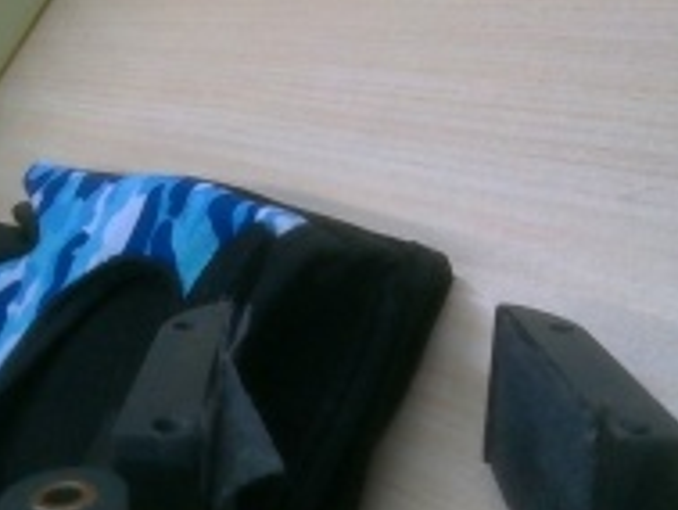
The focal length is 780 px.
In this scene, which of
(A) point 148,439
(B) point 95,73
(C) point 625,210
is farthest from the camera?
(B) point 95,73

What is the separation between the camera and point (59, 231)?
0.537 feet

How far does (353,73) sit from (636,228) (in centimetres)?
7.7

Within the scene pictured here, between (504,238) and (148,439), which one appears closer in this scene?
(148,439)

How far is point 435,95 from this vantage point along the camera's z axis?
165 millimetres

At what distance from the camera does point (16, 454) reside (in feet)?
0.423

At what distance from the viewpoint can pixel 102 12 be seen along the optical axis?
25.0cm

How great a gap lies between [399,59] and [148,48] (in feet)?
0.286

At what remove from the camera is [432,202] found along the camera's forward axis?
152 millimetres

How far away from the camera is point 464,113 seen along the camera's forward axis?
0.522ft

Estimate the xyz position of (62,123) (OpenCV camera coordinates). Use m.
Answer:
(-0.082, -0.039, 0.230)

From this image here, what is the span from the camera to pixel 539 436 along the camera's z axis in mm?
83

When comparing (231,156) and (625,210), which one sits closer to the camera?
(625,210)

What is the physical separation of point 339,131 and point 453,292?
0.170 feet

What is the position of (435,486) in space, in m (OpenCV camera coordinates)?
(0.015, 0.037, 0.124)

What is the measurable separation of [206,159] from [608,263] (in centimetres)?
10.1

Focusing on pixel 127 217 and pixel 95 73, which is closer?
pixel 127 217

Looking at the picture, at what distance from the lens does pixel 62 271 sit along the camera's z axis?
15.8cm

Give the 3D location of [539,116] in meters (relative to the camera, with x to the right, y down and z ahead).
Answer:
(0.037, -0.025, 0.150)

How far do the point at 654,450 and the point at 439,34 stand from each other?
12.3 cm

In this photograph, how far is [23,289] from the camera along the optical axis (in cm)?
16.0

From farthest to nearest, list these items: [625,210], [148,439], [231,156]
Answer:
[231,156]
[625,210]
[148,439]

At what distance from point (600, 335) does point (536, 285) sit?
0.047 ft
